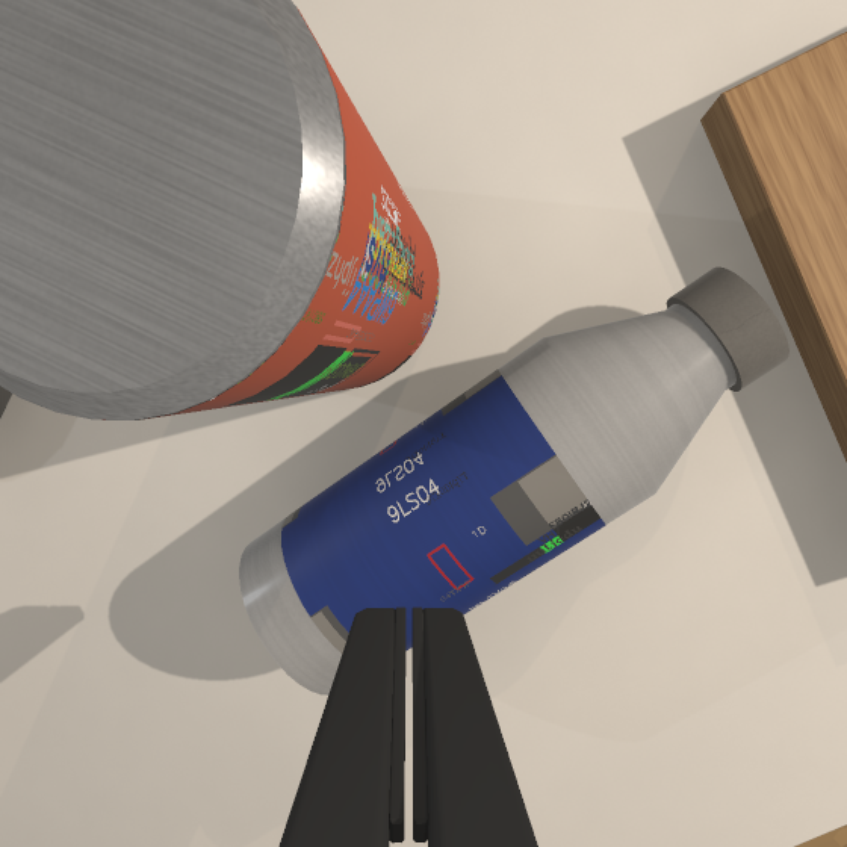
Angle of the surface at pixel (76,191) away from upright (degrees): 90°
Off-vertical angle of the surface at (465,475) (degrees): 69°
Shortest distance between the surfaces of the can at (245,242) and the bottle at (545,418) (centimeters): 1.8 cm
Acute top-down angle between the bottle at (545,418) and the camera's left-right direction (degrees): 35°
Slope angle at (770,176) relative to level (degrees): 0°
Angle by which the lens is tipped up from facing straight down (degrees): 9°
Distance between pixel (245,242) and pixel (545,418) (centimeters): 8.8 cm
